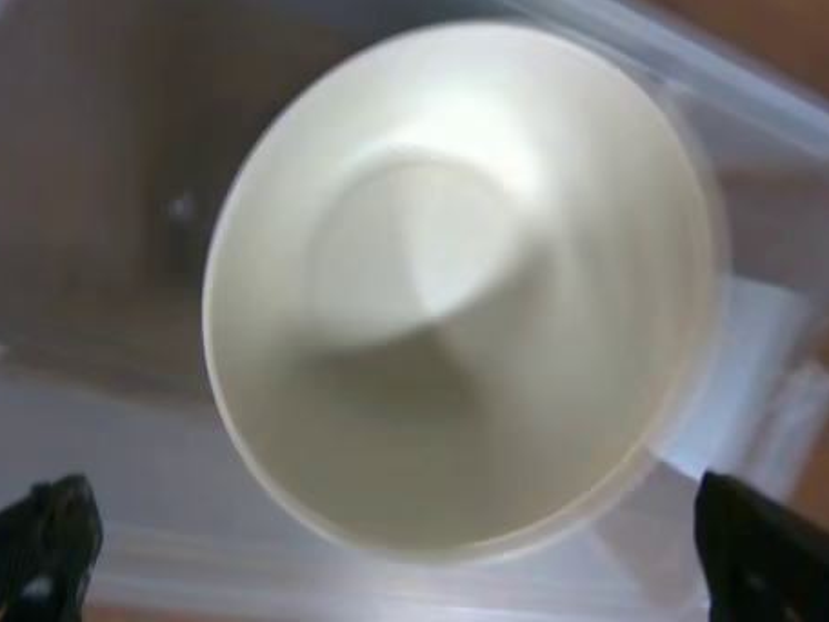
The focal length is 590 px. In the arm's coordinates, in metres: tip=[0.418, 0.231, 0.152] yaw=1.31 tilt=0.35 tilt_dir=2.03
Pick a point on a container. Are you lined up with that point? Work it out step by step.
Container: at (33, 131)
Going straight down, the gripper lands at: (289, 317)
Gap right in the picture ≈ -0.088 m
Gap up in the picture ≈ 0.067 m
Picture right, in the arm's axes = (cos(yaw), sin(yaw)) = (cos(1.31), sin(1.31)) = (0.258, 0.966)
Picture up, in the arm's axes = (-sin(yaw), cos(yaw)) = (-0.966, 0.258)
Move = gap right × picture right + gap up × picture up = -0.088 × (0.258, 0.966) + 0.067 × (-0.966, 0.258) = (-0.087, -0.068) m
Target = tip + move = (0.418, 0.231) + (-0.087, -0.068) = (0.331, 0.163) m
Length of the move = √((-0.087)² + (-0.068)²) = 0.110 m
Lined up (within 0.02 m)? 0.110 ≥ 0.02, so no
